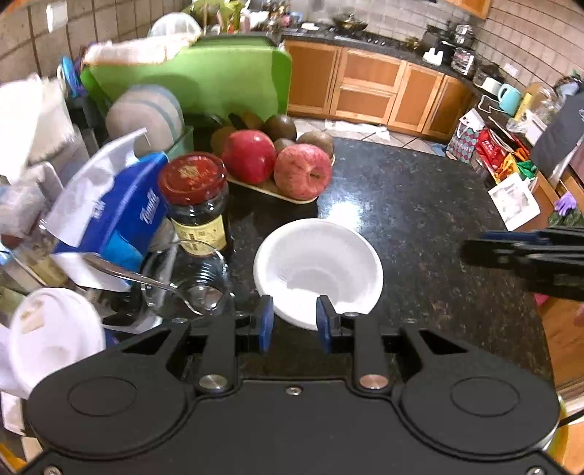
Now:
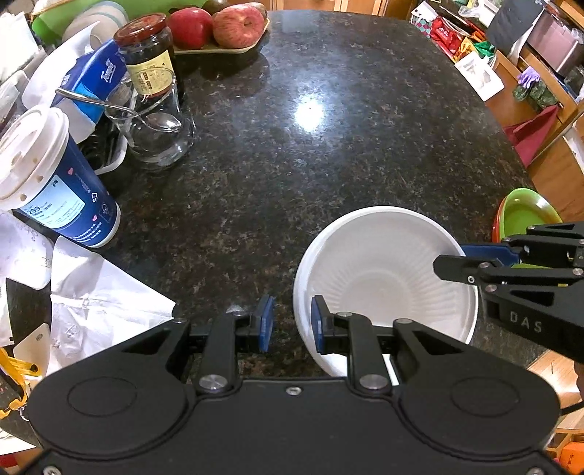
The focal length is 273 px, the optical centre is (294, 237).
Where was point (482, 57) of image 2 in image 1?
[523, 178]
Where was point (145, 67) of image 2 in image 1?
[194, 231]
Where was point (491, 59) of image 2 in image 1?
[532, 181]
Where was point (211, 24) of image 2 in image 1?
[274, 162]
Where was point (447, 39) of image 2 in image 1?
[491, 153]
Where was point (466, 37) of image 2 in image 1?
[510, 153]
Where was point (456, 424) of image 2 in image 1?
on the gripper
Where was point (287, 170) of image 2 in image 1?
hidden
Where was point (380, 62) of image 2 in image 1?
[441, 237]
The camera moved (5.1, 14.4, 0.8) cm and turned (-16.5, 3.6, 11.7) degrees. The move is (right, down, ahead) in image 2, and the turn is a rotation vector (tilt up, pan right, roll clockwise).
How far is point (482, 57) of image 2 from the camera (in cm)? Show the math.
Same point in image 1: (523, 178)
Lens distortion: too large to triangulate
Depth ≈ 117.2 cm
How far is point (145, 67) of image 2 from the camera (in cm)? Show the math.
Same point in image 1: (194, 231)
Lens distortion: too large to triangulate
Depth ≈ 24.2 cm
